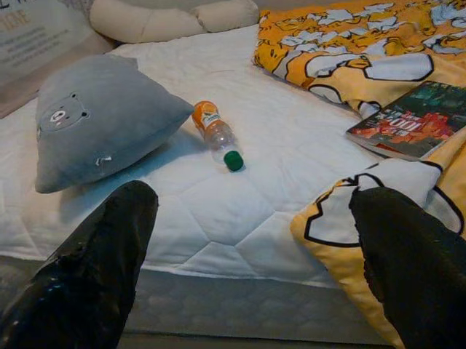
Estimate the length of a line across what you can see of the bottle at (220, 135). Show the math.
Actual span ~ 5.2 cm
Endpoints: (206, 143), (231, 129)
Span in the image = sqrt((231 - 206)**2 + (143 - 129)**2) = 29 px
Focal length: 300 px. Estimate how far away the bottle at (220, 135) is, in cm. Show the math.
Depth = focal length * actual span / span in the image = 300 * 5.2 / 29 = 53.8 cm
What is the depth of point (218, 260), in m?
0.442
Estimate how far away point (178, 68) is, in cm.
99.3
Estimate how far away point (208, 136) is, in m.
0.542
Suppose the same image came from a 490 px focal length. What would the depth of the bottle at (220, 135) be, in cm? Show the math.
Depth = focal length * actual span / span in the image = 490 * 5.2 / 29 = 87.9 cm
